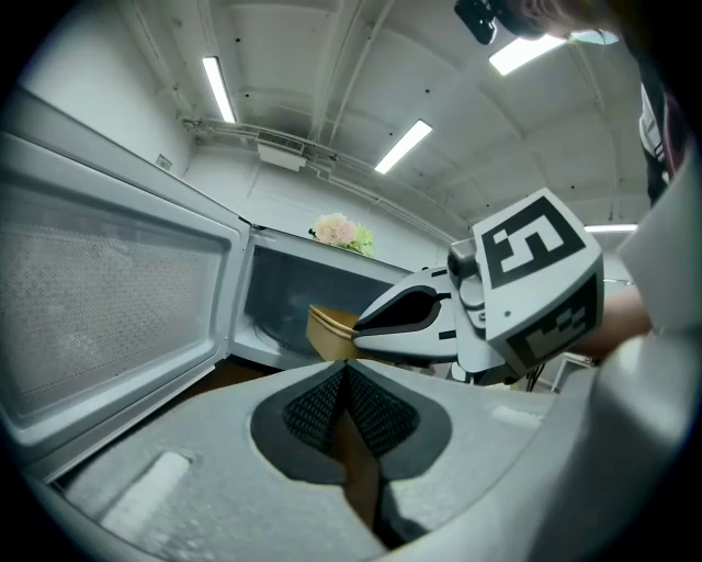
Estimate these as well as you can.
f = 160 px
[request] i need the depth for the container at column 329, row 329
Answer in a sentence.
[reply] Along the camera's viewing axis, the container at column 329, row 329 is 0.7 feet out.
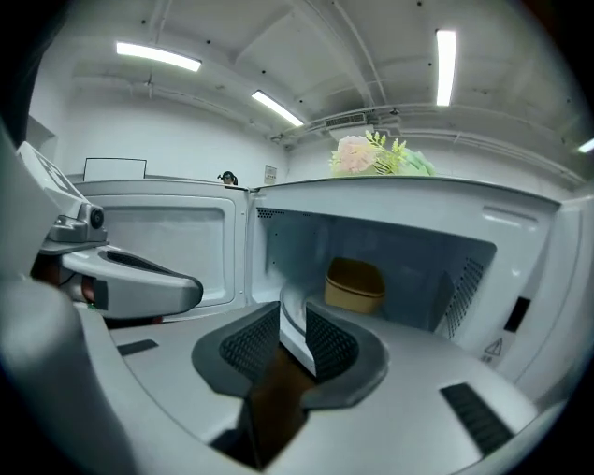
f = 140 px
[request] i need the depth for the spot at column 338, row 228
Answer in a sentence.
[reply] Along the camera's viewing axis, the spot at column 338, row 228 is 1.4 feet out.
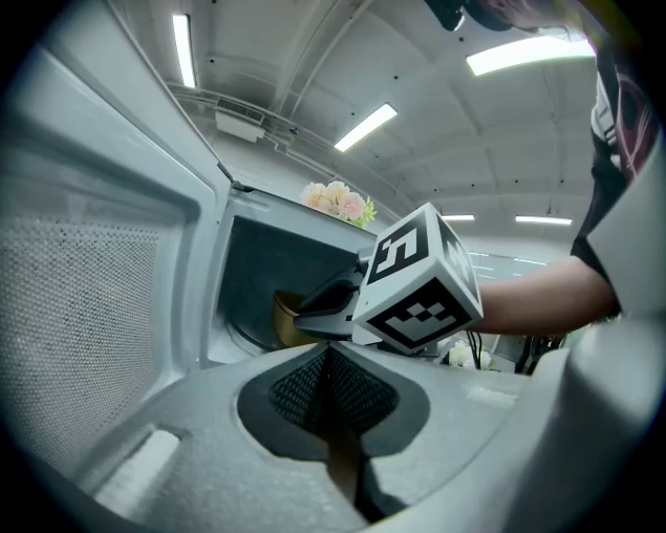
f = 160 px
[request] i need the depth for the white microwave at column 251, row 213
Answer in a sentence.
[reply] Along the camera's viewing axis, the white microwave at column 251, row 213 is 0.5 feet out.
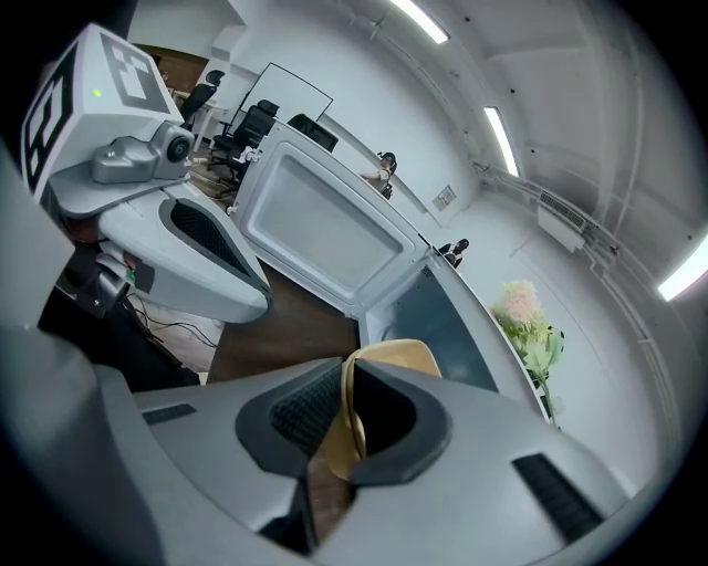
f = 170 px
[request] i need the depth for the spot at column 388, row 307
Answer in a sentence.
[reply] Along the camera's viewing axis, the spot at column 388, row 307 is 1.3 feet out.
